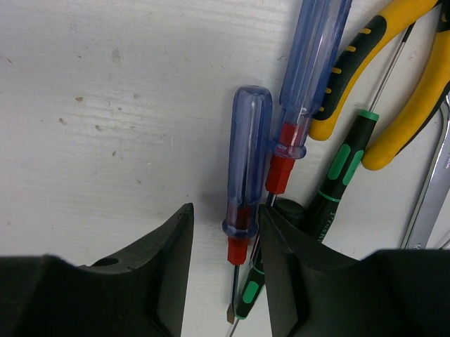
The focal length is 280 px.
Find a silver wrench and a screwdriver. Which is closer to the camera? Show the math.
Silver wrench: pixel (436, 186), depth: about 16.7 cm
Screwdriver: pixel (252, 103), depth: about 12.9 cm
Depths: 12.9 < 16.7
Answer: screwdriver
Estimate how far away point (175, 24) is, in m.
0.125
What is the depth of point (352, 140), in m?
0.145
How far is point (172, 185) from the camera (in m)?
0.159
